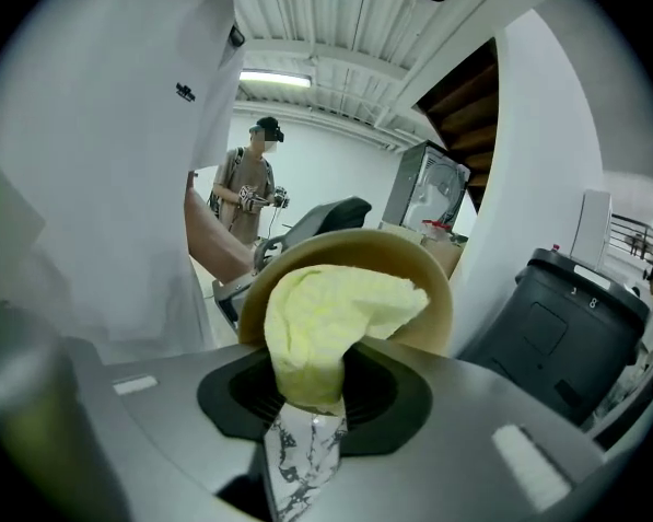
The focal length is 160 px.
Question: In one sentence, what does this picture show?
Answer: A wide-angle view from a gripper shows it holding a light yellow cloth by a tan round container, with a person standing in the white room behind.

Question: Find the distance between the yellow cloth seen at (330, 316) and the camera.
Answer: 0.08 meters

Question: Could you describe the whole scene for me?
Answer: A gripper with a marbled black-and-white covering is holding a pale yellow cloth in front of a round tan container. Behind it, a person in a cap and a tan shirt stands in a white-walled room with a bright ceiling light. A dark lidded bin stands on the right.

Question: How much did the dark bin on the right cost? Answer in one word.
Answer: Unknown

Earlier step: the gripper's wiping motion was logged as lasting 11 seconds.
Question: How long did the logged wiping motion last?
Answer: 11 seconds

